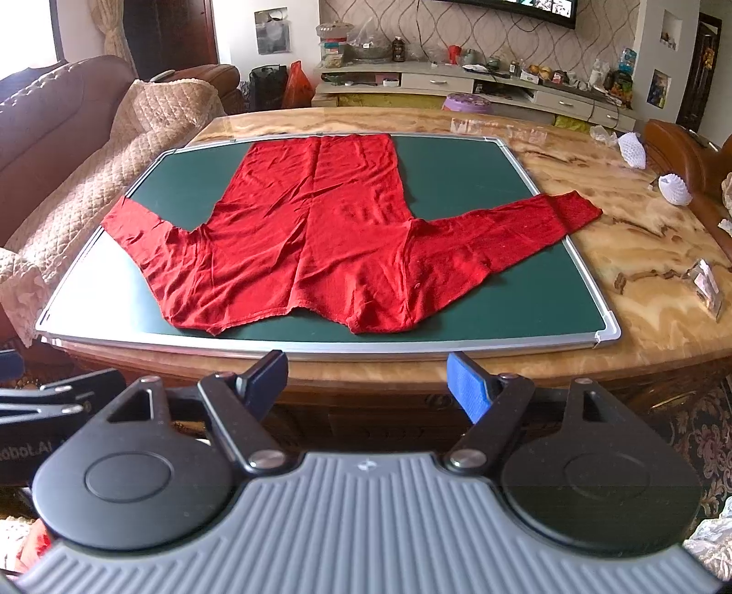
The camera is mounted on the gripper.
[request] What depth does the camera see point [169, 29] at?
[reply] 1.906 m.
[request] What is the depth value of point [198, 535]?
[reply] 0.035 m.
[request] Depth to point [239, 380], please.
[reply] 0.099 m.
[request] Work out which of point [280, 298] and point [244, 190] is closer to the camera.
[reply] Point [280, 298].
[request] What's the camera's distance to point [220, 289]?
[reply] 0.422 m.
